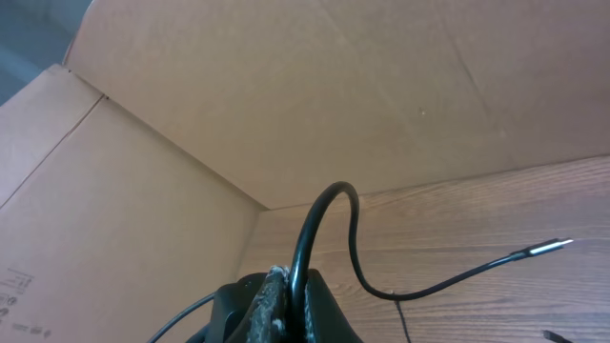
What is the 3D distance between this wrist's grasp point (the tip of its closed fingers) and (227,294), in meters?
0.179

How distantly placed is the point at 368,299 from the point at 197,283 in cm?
60.5

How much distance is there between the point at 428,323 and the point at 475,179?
0.316 metres

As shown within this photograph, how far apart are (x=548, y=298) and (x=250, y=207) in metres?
0.944

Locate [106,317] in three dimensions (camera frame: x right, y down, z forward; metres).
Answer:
(-0.538, 0.407, 0.841)

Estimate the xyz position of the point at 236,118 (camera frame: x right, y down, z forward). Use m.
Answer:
(-0.163, -0.128, 0.772)

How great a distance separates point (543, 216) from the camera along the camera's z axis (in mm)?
542

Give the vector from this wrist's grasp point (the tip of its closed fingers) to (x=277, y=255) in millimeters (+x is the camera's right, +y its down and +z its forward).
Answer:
(-79, 245, 912)

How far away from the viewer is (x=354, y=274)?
2.482 feet

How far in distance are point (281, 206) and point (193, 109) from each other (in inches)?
19.16

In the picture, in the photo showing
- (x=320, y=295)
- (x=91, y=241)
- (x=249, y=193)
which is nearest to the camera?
(x=320, y=295)

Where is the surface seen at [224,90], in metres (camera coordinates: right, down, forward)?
(-0.176, -0.179, 0.700)

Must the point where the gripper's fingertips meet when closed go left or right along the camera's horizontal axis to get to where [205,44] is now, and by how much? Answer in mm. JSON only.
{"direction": "left", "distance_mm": 189}

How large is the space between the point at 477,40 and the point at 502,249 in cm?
37.0

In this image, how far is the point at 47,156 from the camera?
83.6 centimetres

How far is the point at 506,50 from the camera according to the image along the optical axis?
1.430ft

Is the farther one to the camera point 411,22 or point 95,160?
point 95,160

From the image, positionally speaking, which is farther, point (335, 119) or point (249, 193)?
point (249, 193)

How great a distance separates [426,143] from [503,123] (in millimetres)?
142

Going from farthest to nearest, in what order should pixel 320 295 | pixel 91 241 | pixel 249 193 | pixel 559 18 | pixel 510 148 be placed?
pixel 249 193, pixel 91 241, pixel 510 148, pixel 559 18, pixel 320 295

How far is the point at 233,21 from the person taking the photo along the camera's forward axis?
0.539 metres

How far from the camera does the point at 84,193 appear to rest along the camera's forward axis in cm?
87.2

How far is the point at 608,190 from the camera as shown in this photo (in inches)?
19.64

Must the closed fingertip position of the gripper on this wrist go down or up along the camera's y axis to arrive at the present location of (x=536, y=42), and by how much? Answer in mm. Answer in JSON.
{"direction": "up", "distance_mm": 207}

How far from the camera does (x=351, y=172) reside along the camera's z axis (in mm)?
811

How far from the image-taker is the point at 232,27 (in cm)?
55.0
